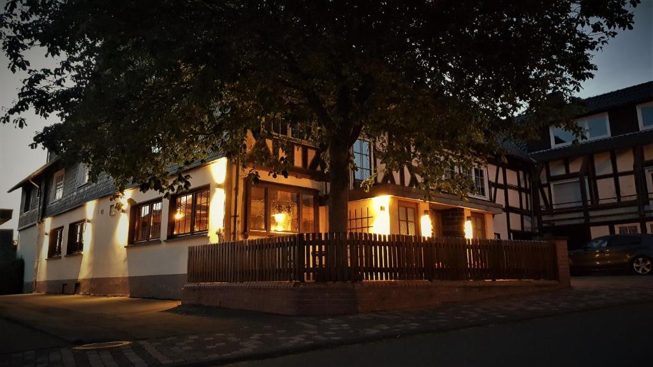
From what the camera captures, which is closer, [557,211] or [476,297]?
[476,297]

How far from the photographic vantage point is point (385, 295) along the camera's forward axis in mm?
9531

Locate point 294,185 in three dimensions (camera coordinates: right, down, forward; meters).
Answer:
(-0.90, 0.04, 13.98)

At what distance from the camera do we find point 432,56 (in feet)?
29.2

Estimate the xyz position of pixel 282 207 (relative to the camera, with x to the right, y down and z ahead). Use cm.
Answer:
(-121, 66, 1378)

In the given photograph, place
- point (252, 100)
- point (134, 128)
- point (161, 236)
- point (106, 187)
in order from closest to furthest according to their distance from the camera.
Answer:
point (134, 128), point (252, 100), point (161, 236), point (106, 187)

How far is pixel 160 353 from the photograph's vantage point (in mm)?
5758

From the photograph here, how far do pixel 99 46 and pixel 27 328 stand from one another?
4857 millimetres

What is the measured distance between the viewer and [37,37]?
8.64 metres

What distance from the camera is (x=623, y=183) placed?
2522 centimetres

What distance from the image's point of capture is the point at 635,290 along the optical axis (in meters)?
11.5

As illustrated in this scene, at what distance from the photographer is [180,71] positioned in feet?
28.6

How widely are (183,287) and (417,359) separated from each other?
839 centimetres

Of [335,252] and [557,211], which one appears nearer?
[335,252]

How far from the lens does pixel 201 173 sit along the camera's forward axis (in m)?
13.6

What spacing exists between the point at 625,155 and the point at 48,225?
28.7 meters

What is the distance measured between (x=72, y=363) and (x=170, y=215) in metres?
9.39

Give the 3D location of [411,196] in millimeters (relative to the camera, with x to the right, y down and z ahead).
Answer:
(2536, 389, 14867)

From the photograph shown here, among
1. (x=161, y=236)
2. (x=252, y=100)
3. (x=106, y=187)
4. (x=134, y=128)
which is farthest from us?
(x=106, y=187)

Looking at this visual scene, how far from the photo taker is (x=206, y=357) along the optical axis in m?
5.49

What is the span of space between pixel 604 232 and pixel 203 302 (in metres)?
22.2

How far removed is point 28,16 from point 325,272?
702 cm

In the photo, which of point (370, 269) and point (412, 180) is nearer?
point (370, 269)
